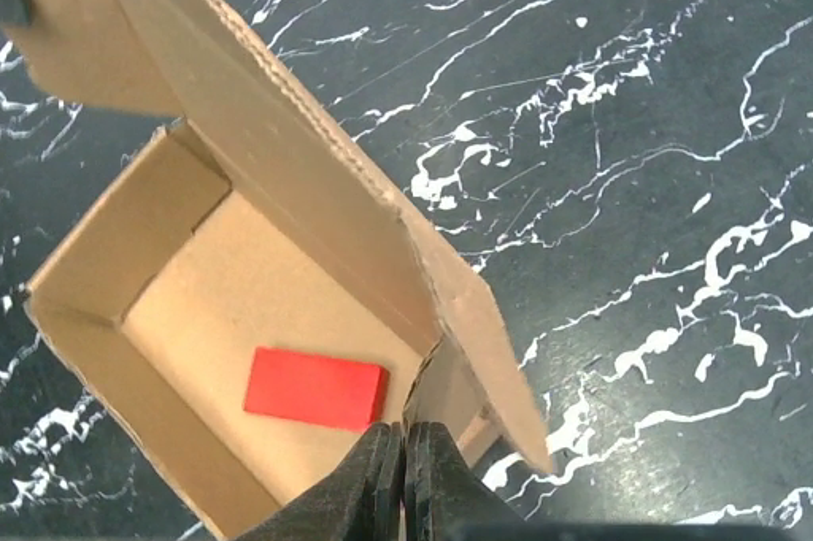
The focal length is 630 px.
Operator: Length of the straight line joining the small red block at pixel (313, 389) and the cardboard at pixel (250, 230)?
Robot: approximately 8.6 cm
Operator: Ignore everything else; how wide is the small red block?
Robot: approximately 2.8 cm
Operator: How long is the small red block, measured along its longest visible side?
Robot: approximately 5.9 cm
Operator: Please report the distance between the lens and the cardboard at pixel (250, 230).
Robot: approximately 29.1 cm
